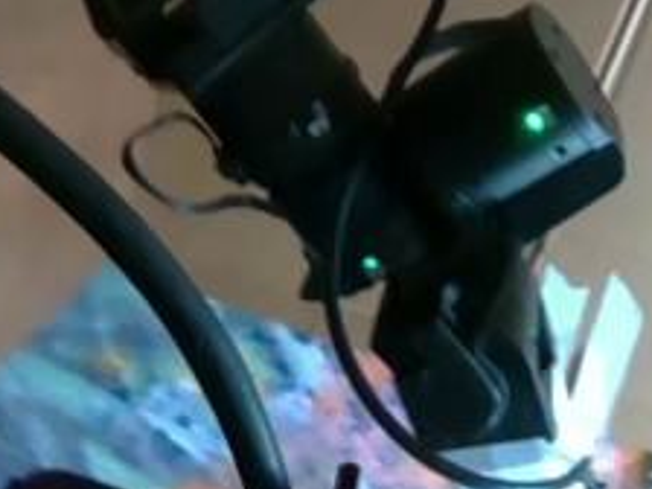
checking depth order, point [429, 406] or point [179, 56] nearer the camera?
Answer:
point [179, 56]
Is point [618, 68] nearer to the point the photo was taken from than point [455, 237]?
Answer:
nope
Can you tell how far point [566, 106] is from the camera?
Answer:
32.7 centimeters
Is point [502, 10] farther from the camera than point [484, 94], or is it the other way around?
Answer:
point [502, 10]
Taking depth into account, what's the distance between point [484, 94] and point [618, 68]?
Answer:
70.9 centimeters
What is the Euclidean distance between point [566, 106] and point [429, 406]?
Answer:
13.0 centimeters
